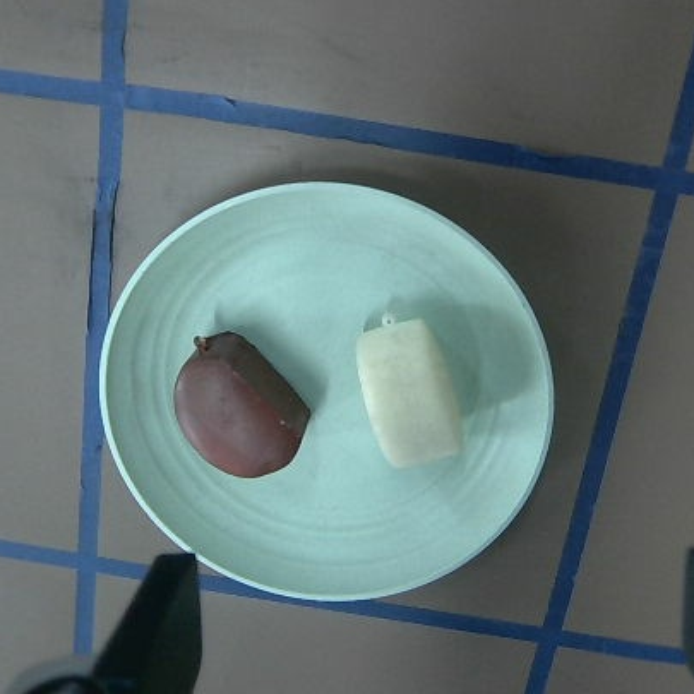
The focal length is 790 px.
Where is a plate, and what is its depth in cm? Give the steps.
Position in the image: (295, 266)
Edges: (101, 391), (552, 391)
Size in pixels = 552 − 101 = 451 px
Real size ≈ 19.8 cm
Distance = focal length × real size / size in pixels = 790 × 19.8 / 451 = 34.7 cm
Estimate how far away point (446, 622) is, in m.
0.408
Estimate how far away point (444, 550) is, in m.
0.373
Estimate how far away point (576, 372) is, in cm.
36.5
